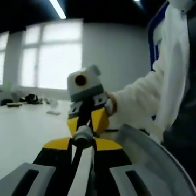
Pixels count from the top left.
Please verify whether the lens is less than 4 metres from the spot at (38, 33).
yep
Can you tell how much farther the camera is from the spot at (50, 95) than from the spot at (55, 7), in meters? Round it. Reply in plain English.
The depth offset of the spot at (50, 95) relative to the spot at (55, 7) is 0.9 metres.
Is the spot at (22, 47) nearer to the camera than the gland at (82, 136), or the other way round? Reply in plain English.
Comparing how far the gland at (82, 136) and the spot at (22, 47) are from the camera, the nearer is the gland at (82, 136).
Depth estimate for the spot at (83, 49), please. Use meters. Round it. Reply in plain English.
The camera sees the spot at (83, 49) at a depth of 2.4 metres.
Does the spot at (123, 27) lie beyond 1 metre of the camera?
yep
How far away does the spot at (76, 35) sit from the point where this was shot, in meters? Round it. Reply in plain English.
The camera depth at the spot at (76, 35) is 2.4 metres.
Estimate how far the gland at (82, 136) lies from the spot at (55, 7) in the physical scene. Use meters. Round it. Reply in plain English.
The distance from the spot at (55, 7) to the gland at (82, 136) is 2.4 metres.
